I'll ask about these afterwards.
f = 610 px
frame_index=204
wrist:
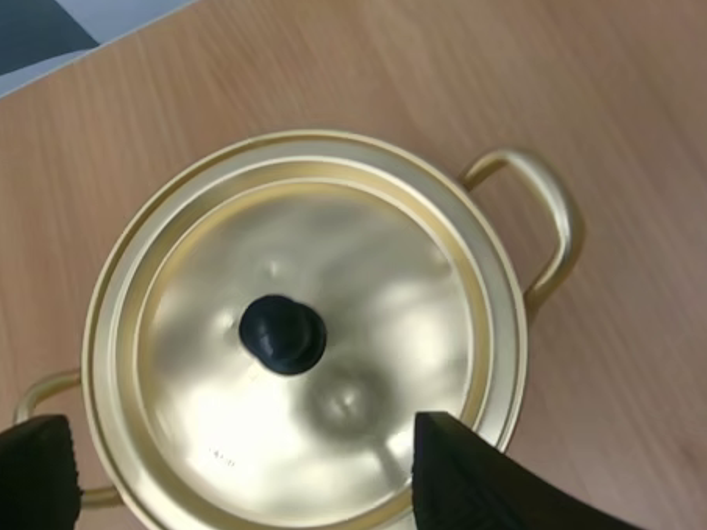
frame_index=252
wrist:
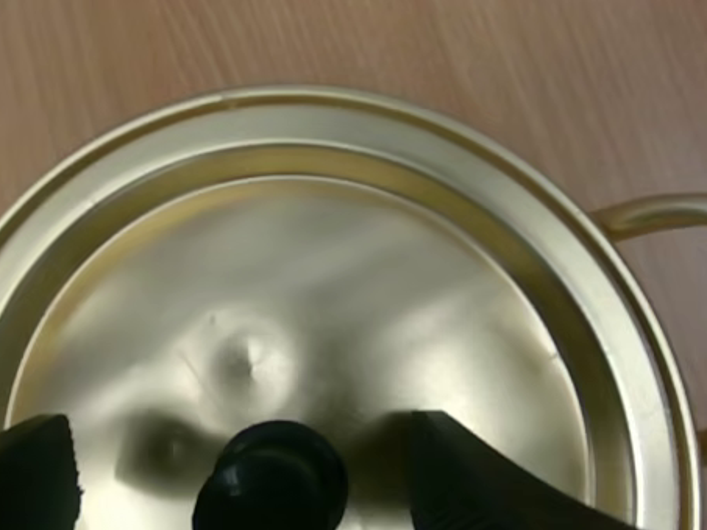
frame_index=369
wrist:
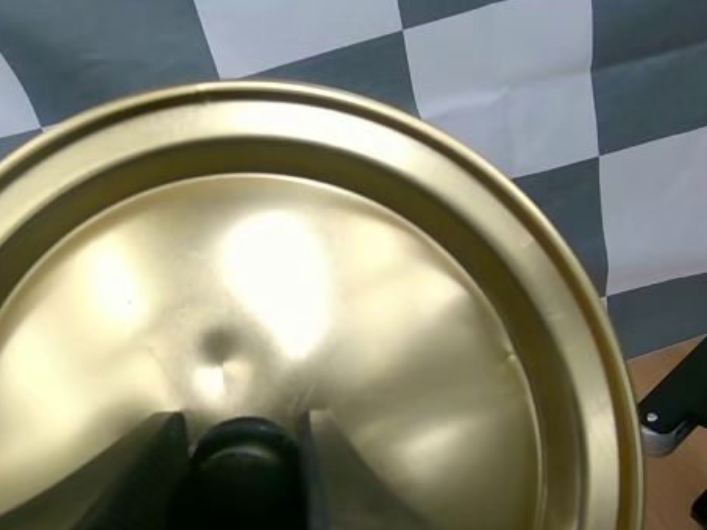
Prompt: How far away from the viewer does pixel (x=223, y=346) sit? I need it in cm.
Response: That's 14.5 cm.

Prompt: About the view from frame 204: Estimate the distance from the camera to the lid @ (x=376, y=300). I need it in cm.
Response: It's roughly 23.4 cm from the lens.

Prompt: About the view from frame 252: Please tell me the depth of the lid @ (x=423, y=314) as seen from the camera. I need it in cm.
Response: Roughly 14.7 cm.

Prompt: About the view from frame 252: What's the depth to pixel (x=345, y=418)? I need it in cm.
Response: Looks like 14.0 cm.

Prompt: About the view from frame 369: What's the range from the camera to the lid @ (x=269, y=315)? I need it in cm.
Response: That's 14.7 cm.

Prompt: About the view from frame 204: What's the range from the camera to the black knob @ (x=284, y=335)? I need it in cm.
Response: Looks like 20.3 cm.

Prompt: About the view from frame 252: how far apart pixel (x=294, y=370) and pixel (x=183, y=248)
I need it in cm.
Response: I'd say 4.0 cm.

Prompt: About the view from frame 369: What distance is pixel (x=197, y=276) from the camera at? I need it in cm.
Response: About 14.7 cm.

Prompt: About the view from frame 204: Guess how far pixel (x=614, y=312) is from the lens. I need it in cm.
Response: 28.3 cm or so.

